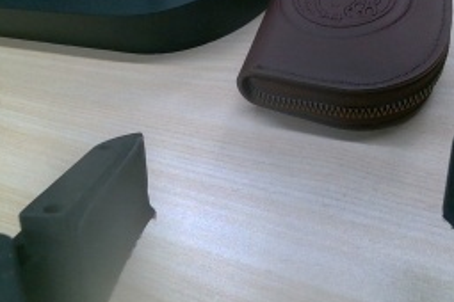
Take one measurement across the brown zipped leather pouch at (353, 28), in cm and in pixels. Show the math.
Actual span ≈ 8.3 cm
Edges: (270, 6), (445, 54)
Apparent span = √((445 - 270)² + (54 - 6)²) = 181 px
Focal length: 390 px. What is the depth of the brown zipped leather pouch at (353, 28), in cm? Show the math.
Distance = focal length · actual span / apparent span = 390 · 8.3 / 181 = 17.9 cm
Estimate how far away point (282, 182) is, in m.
0.164
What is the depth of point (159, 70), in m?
0.217
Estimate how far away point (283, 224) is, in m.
0.154
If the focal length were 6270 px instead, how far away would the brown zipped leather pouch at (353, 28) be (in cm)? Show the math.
Distance = focal length · actual span / apparent span = 6270 · 8.3 / 181 = 287.5 cm
